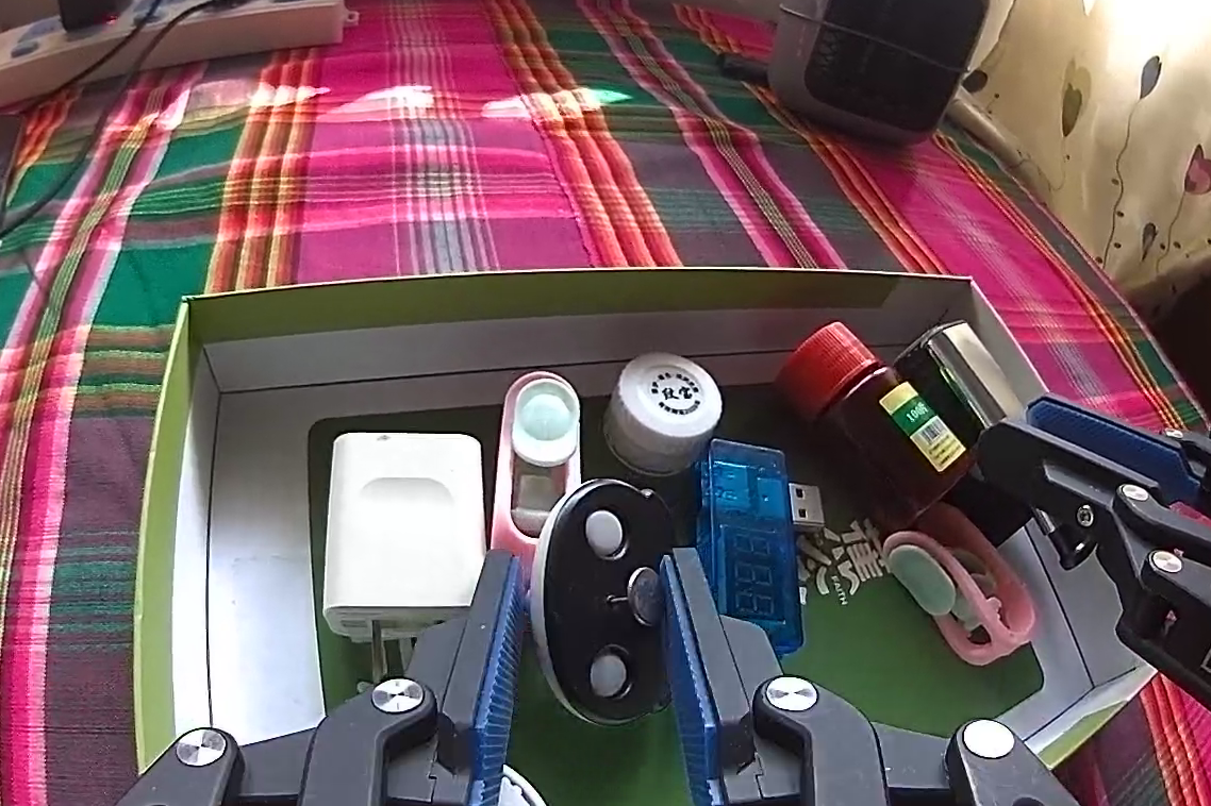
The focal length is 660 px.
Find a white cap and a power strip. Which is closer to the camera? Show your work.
White cap: at (663, 397), depth ≈ 15.9 cm
Power strip: at (152, 30), depth ≈ 24.8 cm
Comparison: 15.9 < 24.8
Closer to the camera: white cap
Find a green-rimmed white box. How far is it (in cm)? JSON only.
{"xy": [589, 301], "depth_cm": 16.5}
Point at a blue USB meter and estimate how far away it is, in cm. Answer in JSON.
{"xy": [748, 530], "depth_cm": 14.5}
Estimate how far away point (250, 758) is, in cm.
6.7
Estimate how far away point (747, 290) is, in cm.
17.7
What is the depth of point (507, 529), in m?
0.13
